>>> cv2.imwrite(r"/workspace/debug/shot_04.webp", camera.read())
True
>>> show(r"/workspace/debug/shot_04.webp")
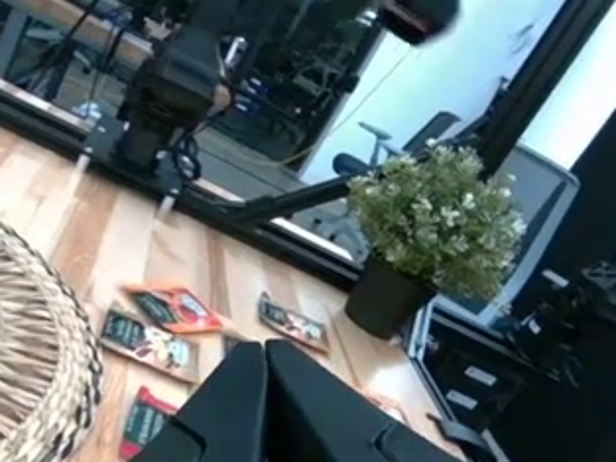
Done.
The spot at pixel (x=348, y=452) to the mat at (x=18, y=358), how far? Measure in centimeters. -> 33.5 cm.
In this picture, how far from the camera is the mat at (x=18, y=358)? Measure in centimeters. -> 35.0 cm.
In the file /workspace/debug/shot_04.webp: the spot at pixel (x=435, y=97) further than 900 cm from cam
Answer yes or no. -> No.
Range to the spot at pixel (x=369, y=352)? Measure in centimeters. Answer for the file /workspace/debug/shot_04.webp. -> 70.0 cm.
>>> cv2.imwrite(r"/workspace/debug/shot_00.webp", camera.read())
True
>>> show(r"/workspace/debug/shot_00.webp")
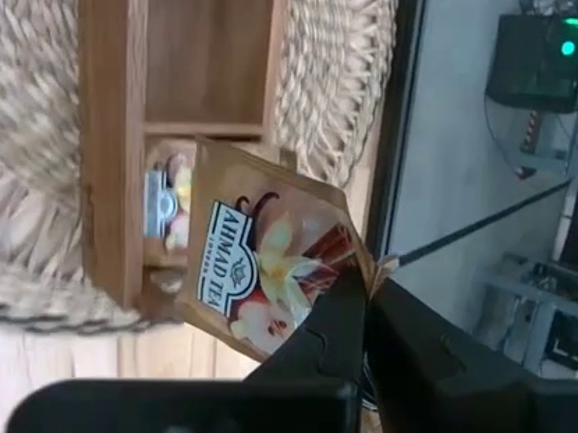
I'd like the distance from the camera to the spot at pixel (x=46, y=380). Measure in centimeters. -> 24.9 cm.
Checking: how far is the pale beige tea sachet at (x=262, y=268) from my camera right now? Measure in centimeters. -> 11.8 cm.
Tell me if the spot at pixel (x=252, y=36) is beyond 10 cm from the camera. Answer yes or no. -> Yes.
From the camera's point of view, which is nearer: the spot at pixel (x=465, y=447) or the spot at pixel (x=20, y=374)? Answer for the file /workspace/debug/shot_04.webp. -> The spot at pixel (x=20, y=374).
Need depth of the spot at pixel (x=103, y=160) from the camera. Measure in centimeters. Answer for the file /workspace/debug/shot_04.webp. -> 71.7 cm.
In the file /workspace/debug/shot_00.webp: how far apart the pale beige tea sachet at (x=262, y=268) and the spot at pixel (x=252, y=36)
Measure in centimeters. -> 15.0 cm.
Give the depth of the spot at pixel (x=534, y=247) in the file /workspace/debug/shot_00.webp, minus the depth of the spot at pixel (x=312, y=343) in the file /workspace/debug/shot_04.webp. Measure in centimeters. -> 326.1 cm.
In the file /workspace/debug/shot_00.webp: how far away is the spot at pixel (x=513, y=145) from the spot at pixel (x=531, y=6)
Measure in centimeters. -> 85.0 cm.
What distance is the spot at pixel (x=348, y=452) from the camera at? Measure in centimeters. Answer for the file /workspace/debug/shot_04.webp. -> 6.8 cm.
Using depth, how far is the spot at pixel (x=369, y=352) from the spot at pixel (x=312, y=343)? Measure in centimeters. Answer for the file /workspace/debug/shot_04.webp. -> 10.1 cm.
